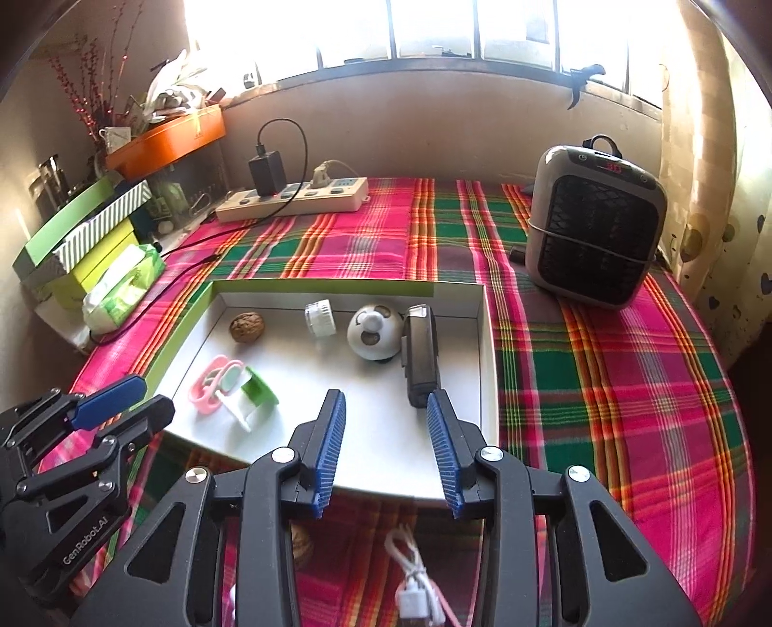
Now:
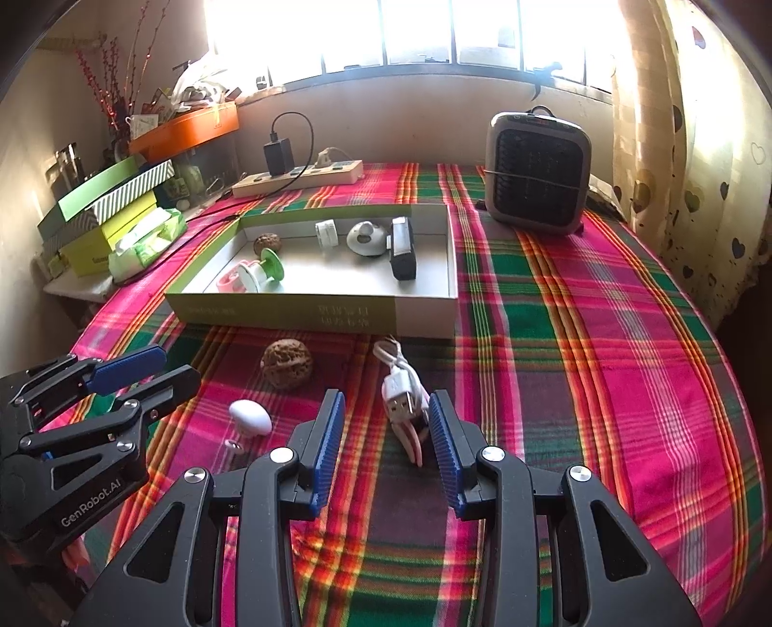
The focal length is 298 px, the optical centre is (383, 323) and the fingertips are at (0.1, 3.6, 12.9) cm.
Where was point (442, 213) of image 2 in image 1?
[474, 295]
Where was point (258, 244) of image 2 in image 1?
[235, 331]
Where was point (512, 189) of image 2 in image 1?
[564, 255]
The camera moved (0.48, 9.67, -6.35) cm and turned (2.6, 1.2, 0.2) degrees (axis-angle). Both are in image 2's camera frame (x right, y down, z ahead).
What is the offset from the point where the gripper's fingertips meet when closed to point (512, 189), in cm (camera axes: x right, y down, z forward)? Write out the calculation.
In image 1: (564, 255)
Lens distortion: too large to triangulate
Depth by eye ≈ 27.4 cm
Right of the camera ≈ 13.7 cm
Down from the camera ≈ -14.3 cm
Offset = (right, down, depth) - fingertips = (13.7, -14.3, 27.4) - (0.1, 3.6, 12.9) = (13.6, -17.9, 14.5) cm
Between the fingers? no
